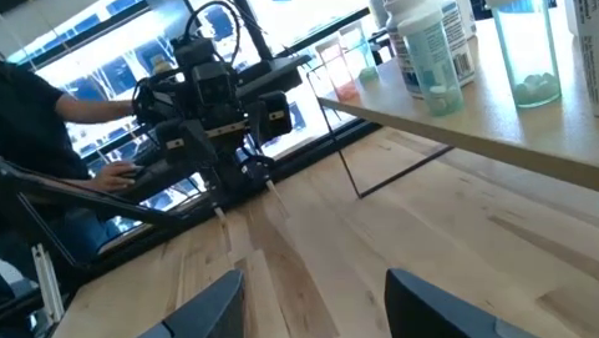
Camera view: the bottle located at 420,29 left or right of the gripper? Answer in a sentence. In the photo, the bottle located at 420,29 is found to the right of the gripper.
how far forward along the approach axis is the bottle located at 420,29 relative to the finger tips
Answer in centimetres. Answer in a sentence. Along the gripper's pointing direction, the bottle located at 420,29 lies ahead of the fingertips by 20.1 centimetres.
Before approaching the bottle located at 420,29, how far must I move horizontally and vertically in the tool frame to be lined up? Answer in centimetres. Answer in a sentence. Move the gripper 8.1 centimetres to the right and 7.8 centimetres up.
